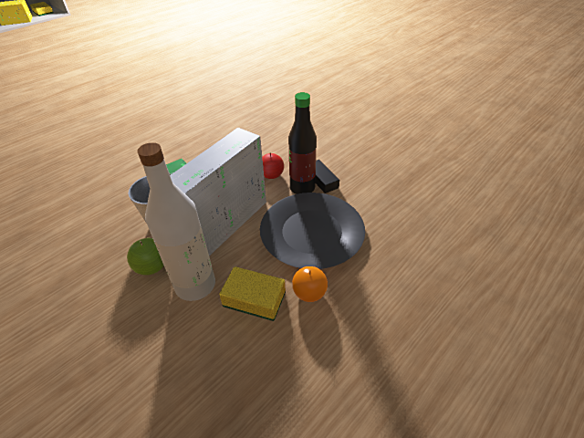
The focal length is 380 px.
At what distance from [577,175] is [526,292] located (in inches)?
16.52

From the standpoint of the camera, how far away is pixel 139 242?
2.301 ft

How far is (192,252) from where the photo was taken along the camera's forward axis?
0.605 m

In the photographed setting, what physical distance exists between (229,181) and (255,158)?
7.8 cm

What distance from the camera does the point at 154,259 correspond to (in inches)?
27.23

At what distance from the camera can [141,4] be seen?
1932mm

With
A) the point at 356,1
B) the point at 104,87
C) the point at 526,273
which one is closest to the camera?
the point at 526,273

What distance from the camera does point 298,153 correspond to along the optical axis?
0.799 metres

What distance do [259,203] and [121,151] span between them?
0.449 m

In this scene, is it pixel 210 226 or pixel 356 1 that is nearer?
pixel 210 226

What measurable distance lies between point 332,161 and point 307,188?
14.5 centimetres

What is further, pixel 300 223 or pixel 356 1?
pixel 356 1

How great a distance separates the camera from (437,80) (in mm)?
1275

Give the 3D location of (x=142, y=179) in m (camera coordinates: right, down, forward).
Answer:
(-0.304, -0.081, 0.774)

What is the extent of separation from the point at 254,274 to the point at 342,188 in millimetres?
335

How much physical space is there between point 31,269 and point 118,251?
0.531 feet

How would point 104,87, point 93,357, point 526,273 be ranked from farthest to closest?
point 104,87, point 526,273, point 93,357

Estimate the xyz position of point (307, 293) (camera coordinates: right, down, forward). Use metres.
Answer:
(0.027, 0.126, 0.642)

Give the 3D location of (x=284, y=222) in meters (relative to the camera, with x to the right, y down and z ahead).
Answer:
(-0.017, 0.007, 0.814)

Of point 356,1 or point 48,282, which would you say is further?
point 356,1

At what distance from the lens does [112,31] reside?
1.662m

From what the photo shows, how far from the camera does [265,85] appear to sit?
4.181 ft

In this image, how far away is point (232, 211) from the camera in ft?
2.499
